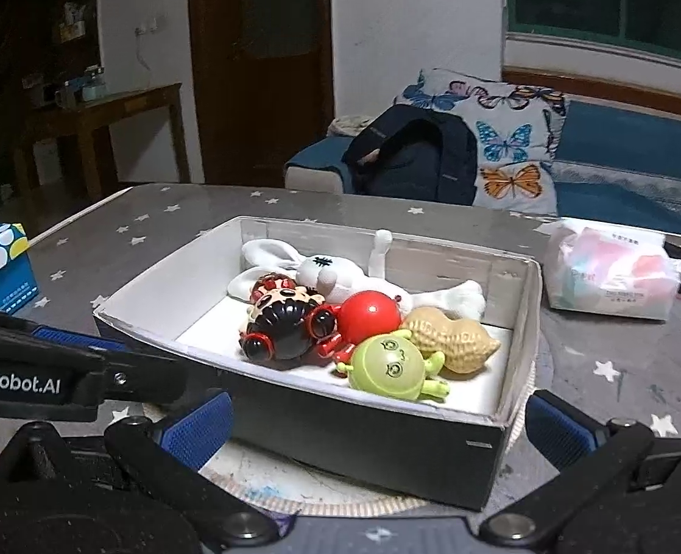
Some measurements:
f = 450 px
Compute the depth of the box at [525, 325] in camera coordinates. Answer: The box at [525, 325] appears at a camera distance of 275 millimetres.
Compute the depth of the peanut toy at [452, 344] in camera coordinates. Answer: The peanut toy at [452, 344] appears at a camera distance of 304 millimetres.
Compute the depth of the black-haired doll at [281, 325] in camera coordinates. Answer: The black-haired doll at [281, 325] appears at a camera distance of 316 millimetres.
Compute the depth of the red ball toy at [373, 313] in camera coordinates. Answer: The red ball toy at [373, 313] appears at a camera distance of 325 millimetres.
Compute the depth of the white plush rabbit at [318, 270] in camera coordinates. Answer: The white plush rabbit at [318, 270] appears at a camera distance of 377 millimetres.
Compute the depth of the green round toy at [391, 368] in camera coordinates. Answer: The green round toy at [391, 368] appears at a camera distance of 265 millimetres.
